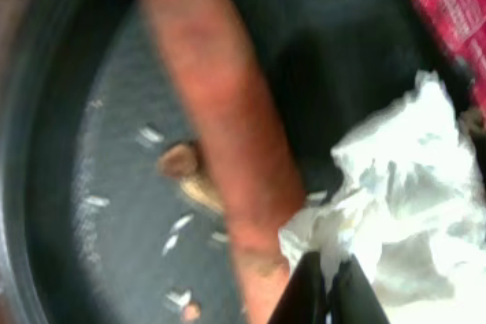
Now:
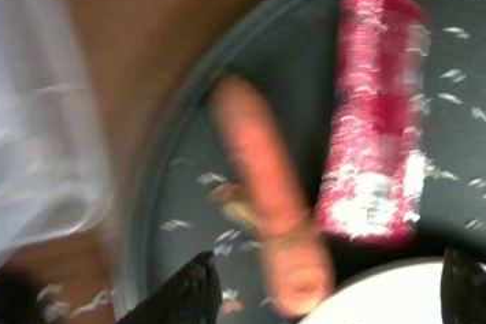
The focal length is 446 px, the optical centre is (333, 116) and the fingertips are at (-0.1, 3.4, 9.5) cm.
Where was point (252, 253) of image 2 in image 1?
[225, 249]
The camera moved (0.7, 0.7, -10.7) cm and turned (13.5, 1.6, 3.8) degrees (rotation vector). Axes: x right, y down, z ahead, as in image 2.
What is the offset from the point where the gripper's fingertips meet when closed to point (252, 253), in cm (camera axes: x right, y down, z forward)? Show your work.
Match in image 1: (225, 249)
Lens distortion: small
With the camera's turn undone = (225, 249) rotated by (-13.5, -1.6, -3.8) degrees = (213, 385)
Parallax in y = 385 − 253 = 132 px
Pixels from centre = 385 − 116 = 269 px
Depth = (focal length × move down − pixels from centre × move ahead) / parallax = (446 × 0.7 − 269 × (-10.7)) / 132 = (312.2 − (-2878.3)) / 132 = 3190.5 / 132 = 24.2 cm
Right of the camera = (x − centre x) × depth / focal length = (252 − 333) × 24.2 / 446 = -4.4 cm
Down from the camera = (y − centre y) × depth / focal length = (253 − 116) × 24.2 / 446 = 7.4 cm
From the fingertips = (right, down, depth) − fingertips = (-4.4, 7.4, 24.2) − (-0.1, 3.4, 9.5) = (-4.3, 4.0, 14.7) cm
Between the fingers? no
